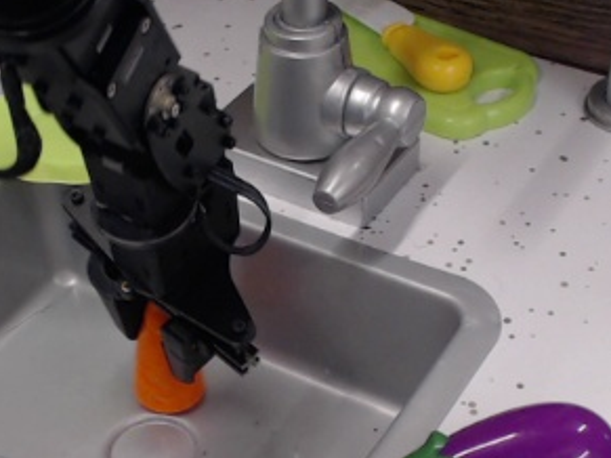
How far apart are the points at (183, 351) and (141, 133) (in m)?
0.126
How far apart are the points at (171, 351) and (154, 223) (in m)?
0.083
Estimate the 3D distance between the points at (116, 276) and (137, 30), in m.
0.170
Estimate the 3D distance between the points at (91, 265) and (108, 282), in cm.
0.9
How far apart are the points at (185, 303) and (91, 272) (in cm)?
5.5
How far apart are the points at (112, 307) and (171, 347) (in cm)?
4.3
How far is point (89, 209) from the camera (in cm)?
45.3
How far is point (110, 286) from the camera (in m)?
0.520
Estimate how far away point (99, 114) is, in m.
0.370
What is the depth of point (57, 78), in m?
0.350
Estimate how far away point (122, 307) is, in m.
0.541
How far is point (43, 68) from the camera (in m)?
0.346
